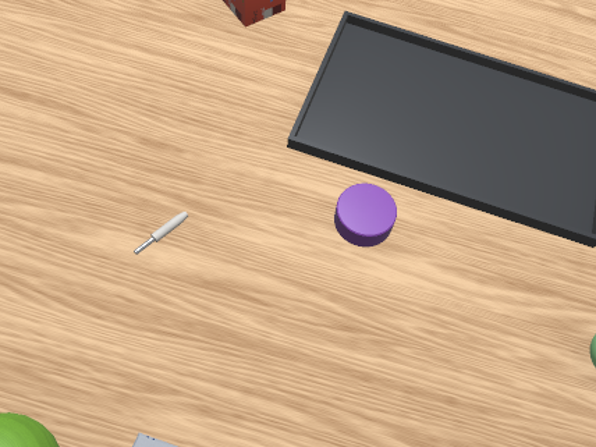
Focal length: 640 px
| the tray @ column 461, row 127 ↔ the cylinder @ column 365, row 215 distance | 14.5 cm |
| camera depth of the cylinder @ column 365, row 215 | 50.6 cm |
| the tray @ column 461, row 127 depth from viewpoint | 57.7 cm |
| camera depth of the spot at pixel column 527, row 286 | 50.7 cm |
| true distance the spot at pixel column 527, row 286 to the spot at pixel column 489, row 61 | 23.2 cm |
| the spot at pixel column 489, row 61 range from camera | 60.8 cm |
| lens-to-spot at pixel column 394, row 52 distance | 61.6 cm |
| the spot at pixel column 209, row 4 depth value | 63.3 cm |
